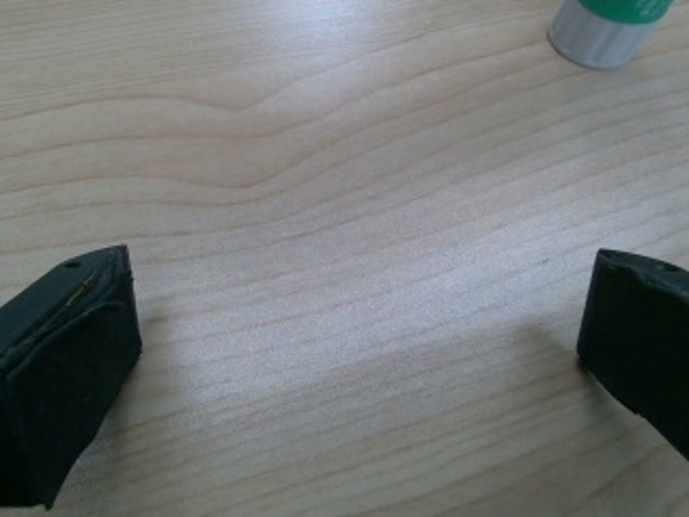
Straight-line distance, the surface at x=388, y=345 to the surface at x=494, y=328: 23 mm.
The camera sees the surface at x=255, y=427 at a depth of 90 mm.
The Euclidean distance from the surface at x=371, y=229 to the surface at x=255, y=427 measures 51 mm.
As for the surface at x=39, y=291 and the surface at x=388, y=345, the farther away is the surface at x=388, y=345.
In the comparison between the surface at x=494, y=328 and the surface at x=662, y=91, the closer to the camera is the surface at x=494, y=328.
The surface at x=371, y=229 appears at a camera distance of 110 mm.
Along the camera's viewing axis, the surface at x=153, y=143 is 116 mm out.
